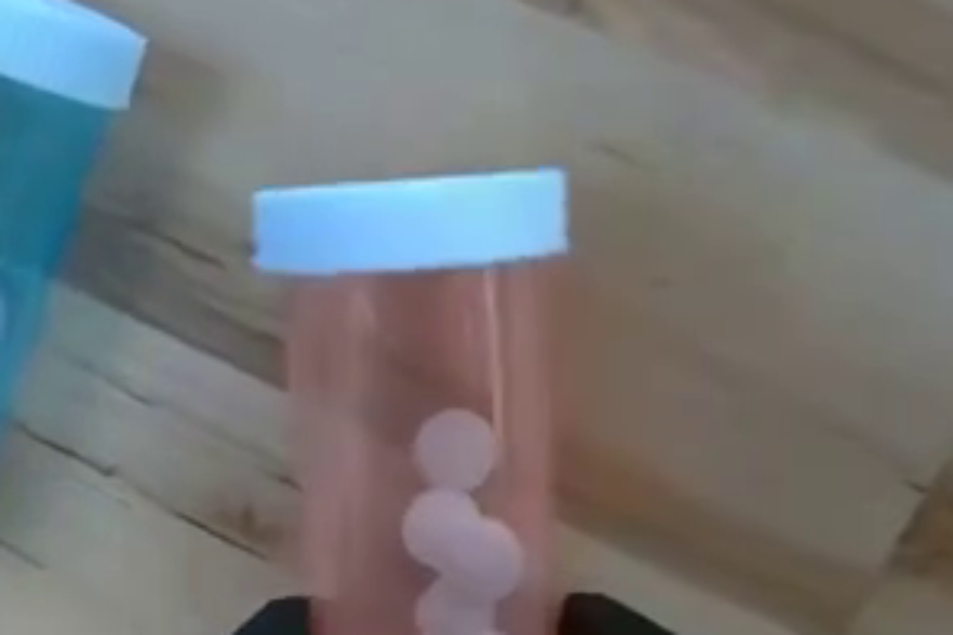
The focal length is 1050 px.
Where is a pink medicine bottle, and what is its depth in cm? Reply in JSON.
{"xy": [419, 260], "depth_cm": 8.6}
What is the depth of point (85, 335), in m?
0.112
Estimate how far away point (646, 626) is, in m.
0.097
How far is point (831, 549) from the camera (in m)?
0.101
